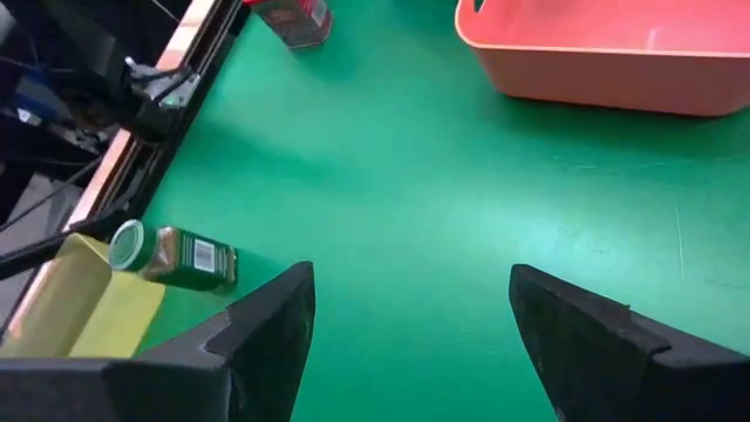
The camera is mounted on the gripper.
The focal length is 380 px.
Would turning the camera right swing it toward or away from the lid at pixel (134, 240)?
away from
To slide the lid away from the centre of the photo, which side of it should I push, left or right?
right
